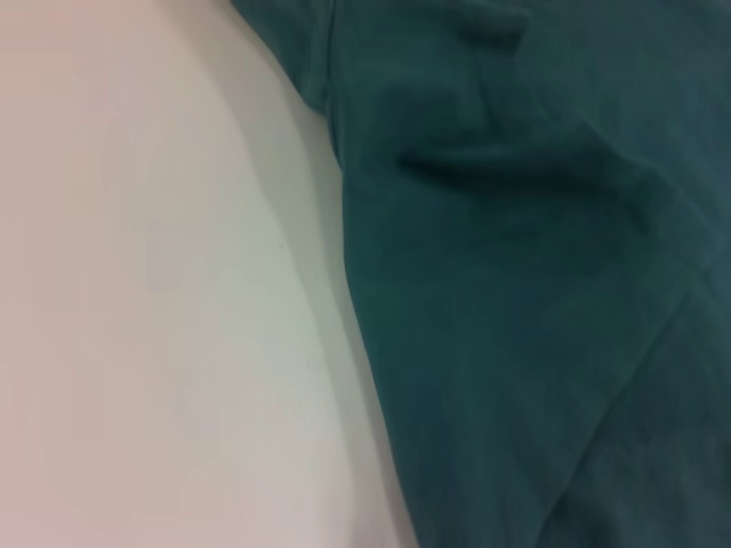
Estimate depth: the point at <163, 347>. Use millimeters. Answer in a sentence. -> The point at <163, 347> appears at a camera distance of 227 mm.
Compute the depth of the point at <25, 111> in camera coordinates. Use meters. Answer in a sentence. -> The camera sees the point at <25, 111> at a depth of 0.260 m.
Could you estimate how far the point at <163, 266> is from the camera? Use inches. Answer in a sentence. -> Seen from the camera, the point at <163, 266> lies at a depth of 9.5 in.
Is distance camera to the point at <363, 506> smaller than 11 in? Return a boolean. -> true
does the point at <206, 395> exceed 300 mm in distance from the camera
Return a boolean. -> false
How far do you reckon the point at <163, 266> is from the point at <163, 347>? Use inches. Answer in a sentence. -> A straight line from the point at <163, 266> to the point at <163, 347> would be 1.2 in long.
